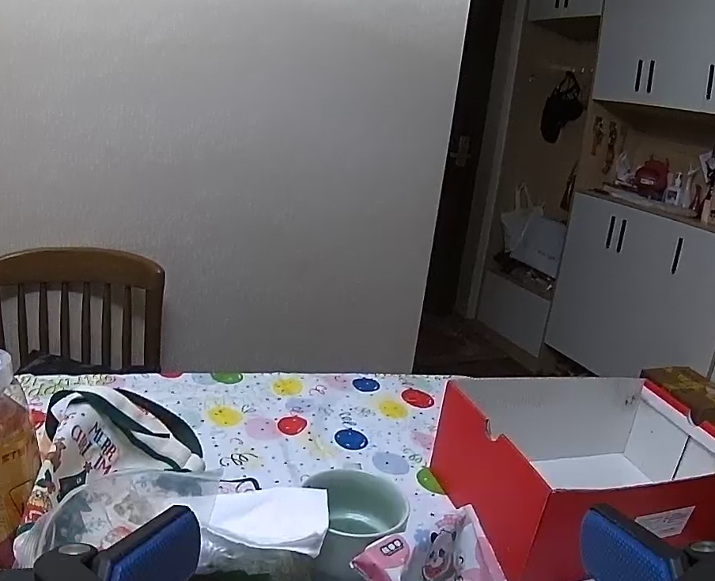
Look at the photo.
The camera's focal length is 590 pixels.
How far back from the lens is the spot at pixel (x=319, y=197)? 1.444 metres
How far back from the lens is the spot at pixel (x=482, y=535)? 0.442 metres
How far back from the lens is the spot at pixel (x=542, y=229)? 3.060 metres
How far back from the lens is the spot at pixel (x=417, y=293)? 1.627 metres
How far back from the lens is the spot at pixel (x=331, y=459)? 0.608 metres
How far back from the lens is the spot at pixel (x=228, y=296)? 1.430 metres
